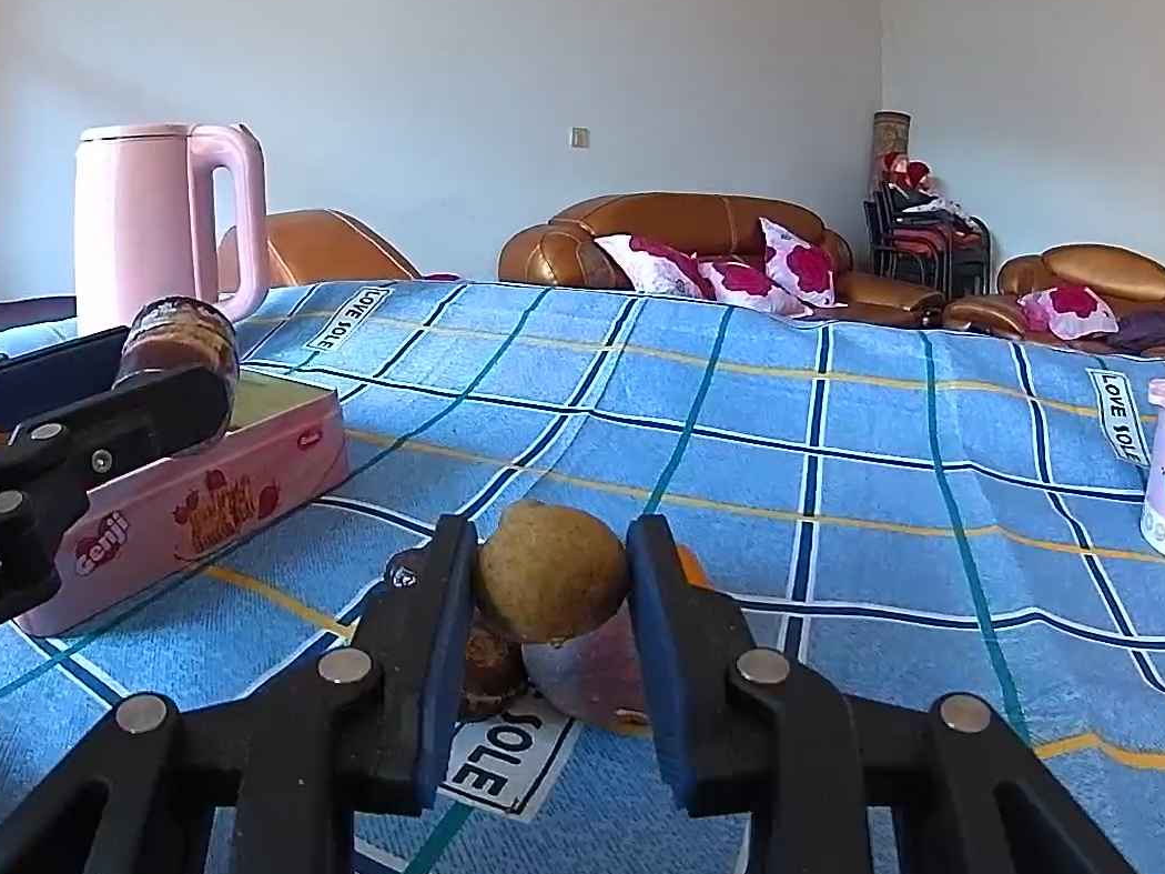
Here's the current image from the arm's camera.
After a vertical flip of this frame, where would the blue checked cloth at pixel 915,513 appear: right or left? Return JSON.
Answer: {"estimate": "right"}
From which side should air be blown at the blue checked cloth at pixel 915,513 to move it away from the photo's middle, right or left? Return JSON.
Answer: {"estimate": "left"}
